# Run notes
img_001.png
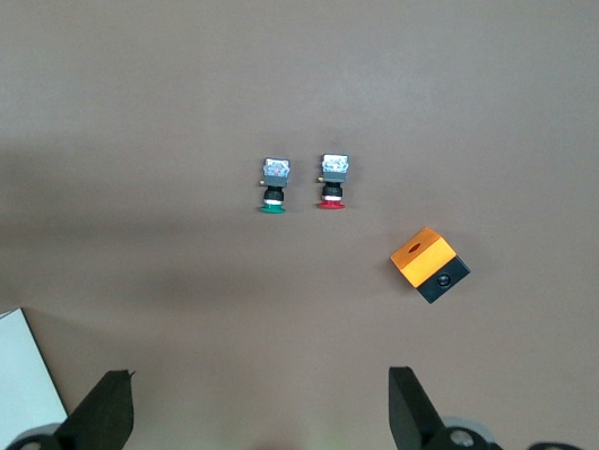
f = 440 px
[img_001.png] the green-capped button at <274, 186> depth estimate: 0.632 m
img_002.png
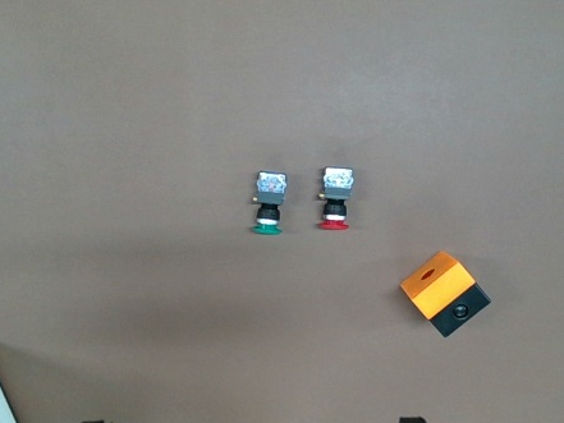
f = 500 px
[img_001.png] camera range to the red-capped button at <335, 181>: 0.624 m
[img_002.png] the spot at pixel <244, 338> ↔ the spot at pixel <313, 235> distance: 0.172 m
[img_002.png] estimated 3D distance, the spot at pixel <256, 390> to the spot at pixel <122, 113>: 0.416 m
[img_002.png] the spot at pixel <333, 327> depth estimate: 0.669 m
